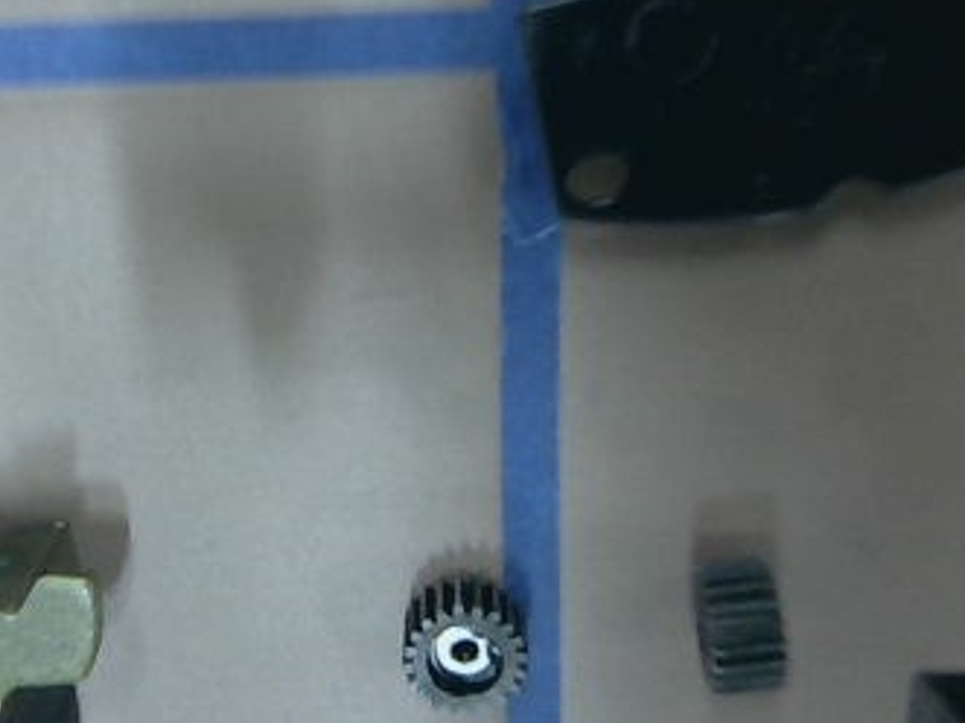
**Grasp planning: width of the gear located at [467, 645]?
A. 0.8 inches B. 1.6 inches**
A.

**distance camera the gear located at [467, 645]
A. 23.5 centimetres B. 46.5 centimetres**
A.

